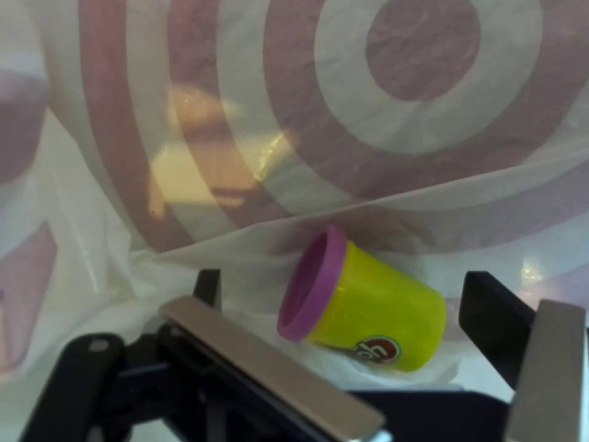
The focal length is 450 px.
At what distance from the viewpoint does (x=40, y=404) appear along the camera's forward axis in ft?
0.261

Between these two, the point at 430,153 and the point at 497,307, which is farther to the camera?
the point at 430,153

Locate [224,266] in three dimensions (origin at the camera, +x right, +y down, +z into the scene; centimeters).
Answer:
(-3.4, 2.2, 21.9)

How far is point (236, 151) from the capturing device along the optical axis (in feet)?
0.673

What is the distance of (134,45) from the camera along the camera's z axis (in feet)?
0.656

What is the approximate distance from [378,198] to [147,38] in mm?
126

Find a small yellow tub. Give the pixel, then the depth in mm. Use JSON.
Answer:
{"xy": [381, 307], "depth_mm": 181}

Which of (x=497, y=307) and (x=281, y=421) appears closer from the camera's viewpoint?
(x=281, y=421)

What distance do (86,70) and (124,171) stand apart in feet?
0.162

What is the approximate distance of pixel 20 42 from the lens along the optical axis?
19.8 cm

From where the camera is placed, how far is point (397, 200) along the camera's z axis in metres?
0.200

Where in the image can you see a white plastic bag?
(206, 263)

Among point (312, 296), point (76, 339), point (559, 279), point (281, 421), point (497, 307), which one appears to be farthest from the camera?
point (559, 279)

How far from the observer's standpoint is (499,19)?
7.09 inches

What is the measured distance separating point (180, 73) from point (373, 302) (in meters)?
0.130

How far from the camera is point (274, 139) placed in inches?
7.95

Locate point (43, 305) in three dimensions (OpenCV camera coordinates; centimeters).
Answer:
(-11.5, 3.9, 19.8)

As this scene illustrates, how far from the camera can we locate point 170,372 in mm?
107

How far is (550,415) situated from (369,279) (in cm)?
10.5
